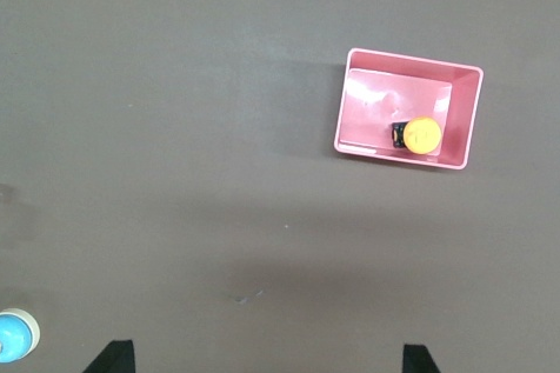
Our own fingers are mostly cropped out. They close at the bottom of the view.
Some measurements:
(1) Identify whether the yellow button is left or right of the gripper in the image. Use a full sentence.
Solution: To center on the yellow button, the arm must translate right.
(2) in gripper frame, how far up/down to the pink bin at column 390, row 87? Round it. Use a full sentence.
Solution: The up/down move of the end effector in its own frame that lines it up with the pink bin at column 390, row 87 is 14 centimetres up.
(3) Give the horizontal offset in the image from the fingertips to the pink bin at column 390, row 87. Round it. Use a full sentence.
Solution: To be in line with the pink bin, the fingertips should slide 12 centimetres to the right.
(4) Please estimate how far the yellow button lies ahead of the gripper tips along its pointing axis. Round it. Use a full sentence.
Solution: The axial distance from the jaws to the yellow button is 32 centimetres.
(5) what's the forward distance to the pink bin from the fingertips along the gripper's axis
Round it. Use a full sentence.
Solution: The remaining forward travel before the fingers are even with the pink bin is 40 centimetres.
